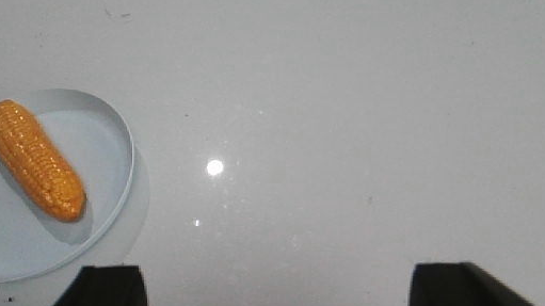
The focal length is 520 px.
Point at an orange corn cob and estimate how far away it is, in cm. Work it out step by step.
Pixel: (14, 134)
Edge pixels: (15, 177), (53, 146)
Size in the image = √((53 - 15)² + (177 - 146)²) = 49 px
Actual size ≈ 3.9 cm
Distance = focal length × actual size / size in the image = 520 × 3.9 / 49 = 41.4 cm
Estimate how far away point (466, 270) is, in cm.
10.4
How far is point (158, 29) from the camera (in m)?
0.540
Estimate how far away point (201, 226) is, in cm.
41.9
